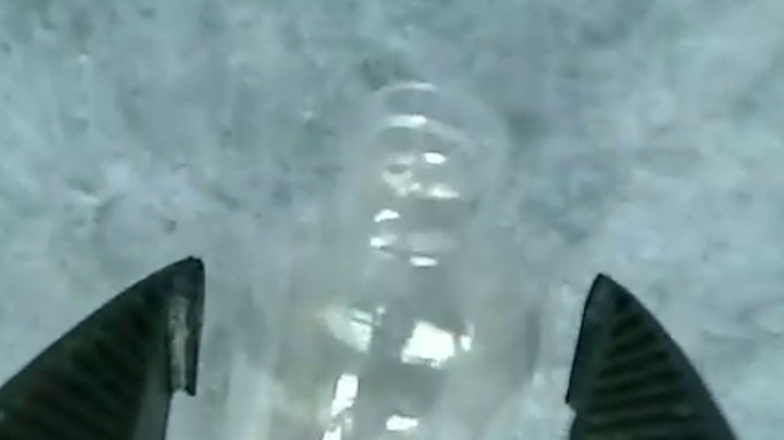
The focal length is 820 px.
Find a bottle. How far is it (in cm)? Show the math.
Position in the image: (402, 339)
Edge pixels: (282, 301), (503, 404)
Size in the image = √((503 − 282)² + (404 − 301)²) = 244 px
Actual size ≈ 4.4 cm
Distance = focal length × actual size ÷ size in the image = 820 × 4.4 ÷ 244 = 14.8 cm
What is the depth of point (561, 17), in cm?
10.9
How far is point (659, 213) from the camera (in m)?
0.121
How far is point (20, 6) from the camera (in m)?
0.123
